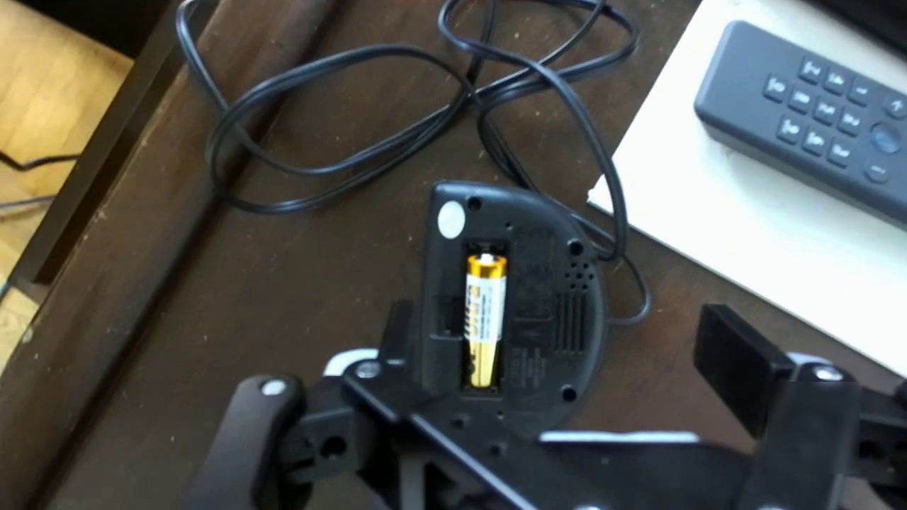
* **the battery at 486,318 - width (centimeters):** 1.4
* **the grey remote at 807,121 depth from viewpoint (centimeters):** 18.4
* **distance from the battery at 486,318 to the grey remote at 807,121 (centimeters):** 13.3
